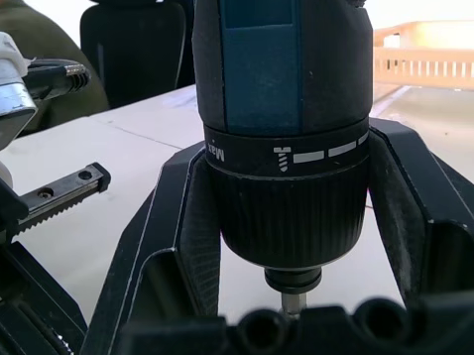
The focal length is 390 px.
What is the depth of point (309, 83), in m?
0.069
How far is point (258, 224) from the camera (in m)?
0.080
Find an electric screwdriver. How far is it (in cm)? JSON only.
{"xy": [284, 33], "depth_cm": 6.8}
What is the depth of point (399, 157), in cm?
7.1
